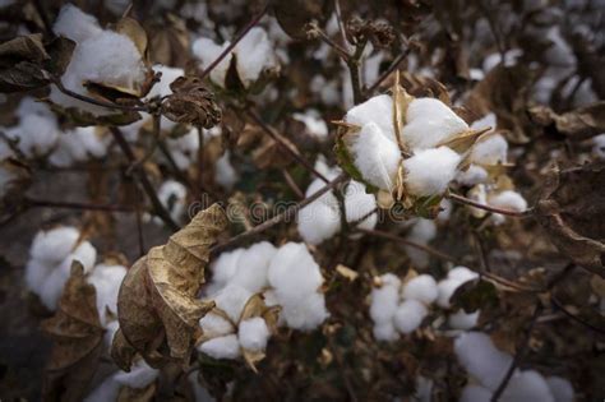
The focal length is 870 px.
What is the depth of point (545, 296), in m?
0.60
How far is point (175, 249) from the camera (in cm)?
47.4
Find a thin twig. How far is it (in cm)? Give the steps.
Location: (280, 216)
Edge pixels: (212, 252), (347, 178)
Apparent size = √((347 − 212)² + (252 − 178)²) = 154 px
Physical size ≈ 9.0 cm
Depth = focal length × physical size ÷ apparent size = 870 × 9.0 ÷ 154 = 50.8 cm
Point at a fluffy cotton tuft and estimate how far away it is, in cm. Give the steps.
Location: (430, 124)
Edge pixels: (403, 128), (463, 120)
Apparent size = √((463 − 403)² + (128 − 120)²) = 61 px
Physical size ≈ 2.9 cm
Depth = focal length × physical size ÷ apparent size = 870 × 2.9 ÷ 61 = 41.4 cm
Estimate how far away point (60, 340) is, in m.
0.57
